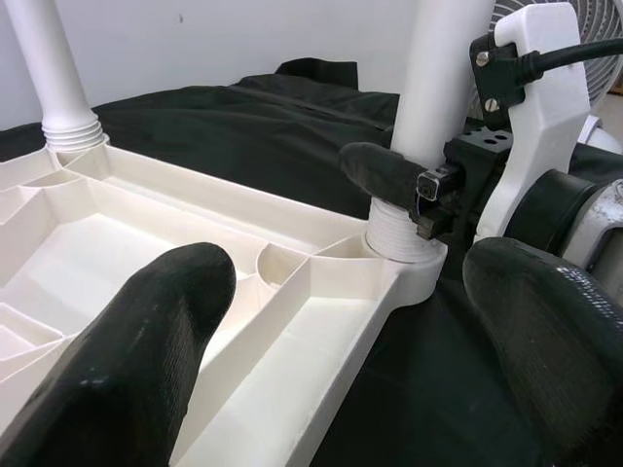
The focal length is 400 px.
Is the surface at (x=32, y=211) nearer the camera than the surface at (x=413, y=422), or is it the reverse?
The surface at (x=413, y=422)
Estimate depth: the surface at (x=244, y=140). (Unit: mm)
Approx. 448 mm
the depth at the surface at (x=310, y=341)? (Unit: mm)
Approx. 209 mm
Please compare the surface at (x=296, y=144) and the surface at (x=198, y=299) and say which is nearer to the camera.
The surface at (x=198, y=299)
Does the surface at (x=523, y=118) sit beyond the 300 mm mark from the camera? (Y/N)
N
